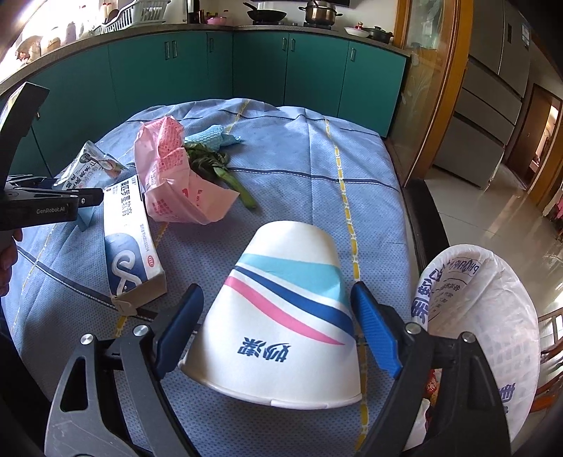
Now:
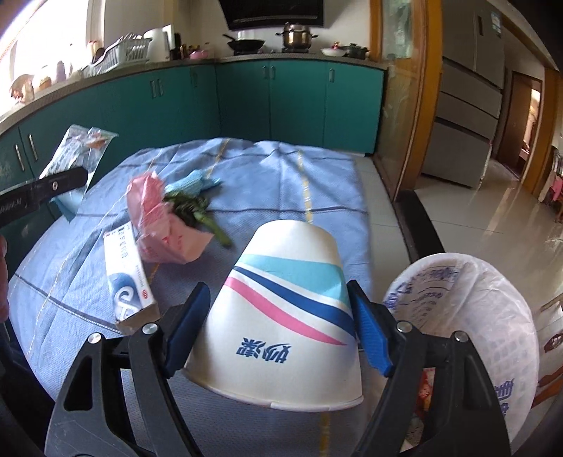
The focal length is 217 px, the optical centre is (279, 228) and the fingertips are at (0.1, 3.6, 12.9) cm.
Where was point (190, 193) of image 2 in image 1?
[210, 147]
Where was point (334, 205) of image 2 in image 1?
[367, 177]
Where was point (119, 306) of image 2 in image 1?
[117, 277]
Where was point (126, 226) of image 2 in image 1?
[130, 180]
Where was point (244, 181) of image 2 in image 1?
[267, 142]
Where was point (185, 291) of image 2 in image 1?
[199, 259]
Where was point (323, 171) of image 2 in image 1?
[352, 142]
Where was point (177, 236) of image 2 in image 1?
[196, 190]
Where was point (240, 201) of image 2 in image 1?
[265, 161]
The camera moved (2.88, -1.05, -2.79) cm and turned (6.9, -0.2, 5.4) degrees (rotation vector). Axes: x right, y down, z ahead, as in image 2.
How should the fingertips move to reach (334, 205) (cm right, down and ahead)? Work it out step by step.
Same point in image 1: (367, 177)
Lens distortion: too large to triangulate
Estimated depth ≈ 26.3 cm
Right of the camera ≈ 6.9 cm
Down from the camera ≈ -2.8 cm
From the fingertips = (right, down, depth) − fingertips = (6.9, -2.8, 26.3) − (0.1, 3.6, 12.9) = (6.8, -6.4, 13.4) cm
Between the fingers? no
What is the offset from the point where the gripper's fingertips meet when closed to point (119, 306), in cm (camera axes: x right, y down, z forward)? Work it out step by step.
Same point in image 1: (117, 277)
Lens distortion: too large to triangulate
Estimated depth ≈ 12.9 cm
Right of the camera ≈ -12.6 cm
Down from the camera ≈ 6.2 cm
From the fingertips = (right, down, depth) − fingertips = (-12.6, 6.2, 12.9) − (0.1, 3.6, 12.9) = (-12.7, 2.6, 0.0) cm
Between the fingers? no
